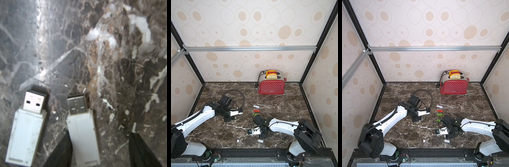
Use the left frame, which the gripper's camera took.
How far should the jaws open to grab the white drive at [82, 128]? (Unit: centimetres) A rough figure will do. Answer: 2 centimeters.
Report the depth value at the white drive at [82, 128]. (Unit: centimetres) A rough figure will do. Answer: 9 centimeters.
